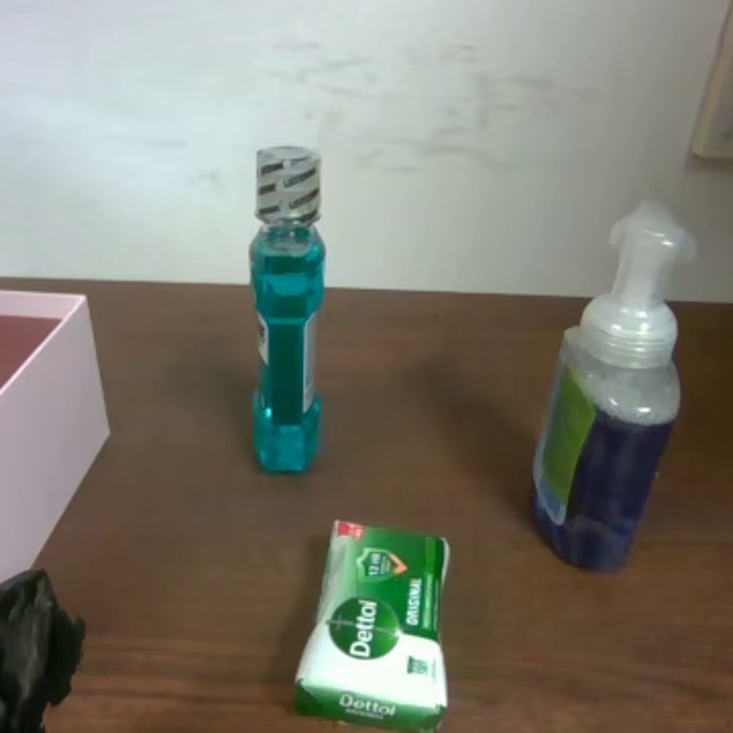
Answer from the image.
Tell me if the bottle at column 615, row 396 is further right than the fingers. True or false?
True
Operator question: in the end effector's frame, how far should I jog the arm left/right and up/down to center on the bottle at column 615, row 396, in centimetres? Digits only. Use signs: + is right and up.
(10.6, -6.4)
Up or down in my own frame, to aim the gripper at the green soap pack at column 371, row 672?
down
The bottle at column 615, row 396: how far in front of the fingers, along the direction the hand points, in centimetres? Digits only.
19.2
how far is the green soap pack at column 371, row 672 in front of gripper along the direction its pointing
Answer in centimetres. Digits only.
10.2
